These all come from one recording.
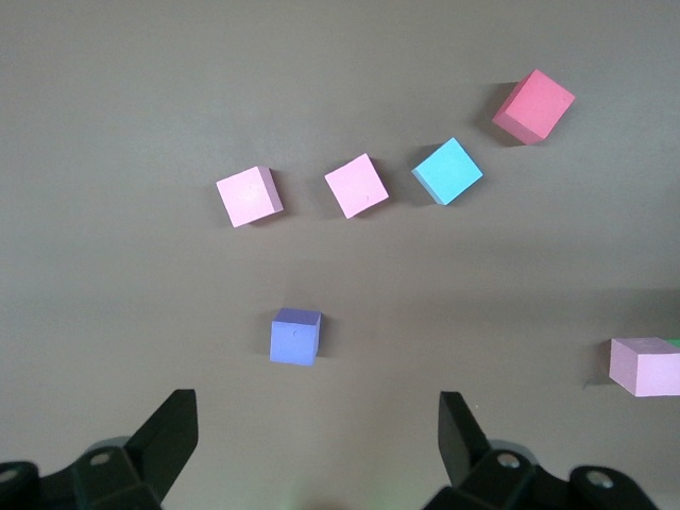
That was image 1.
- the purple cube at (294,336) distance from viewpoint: 0.561 metres.
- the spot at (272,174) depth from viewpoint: 0.585 metres.
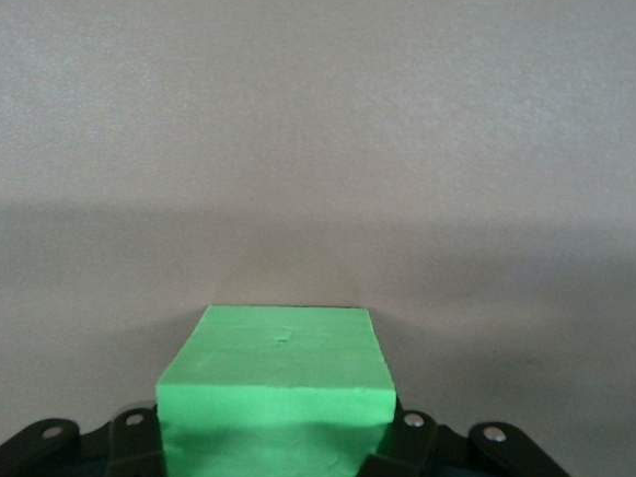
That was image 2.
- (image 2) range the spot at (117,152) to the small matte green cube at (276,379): 0.098 metres.
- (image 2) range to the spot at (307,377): 0.110 metres.
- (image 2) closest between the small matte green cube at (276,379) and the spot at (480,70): The small matte green cube at (276,379).
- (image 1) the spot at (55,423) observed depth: 0.675 metres.
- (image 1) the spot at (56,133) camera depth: 0.595 metres.
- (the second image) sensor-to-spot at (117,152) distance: 0.149 metres.
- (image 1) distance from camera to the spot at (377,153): 0.570 metres.
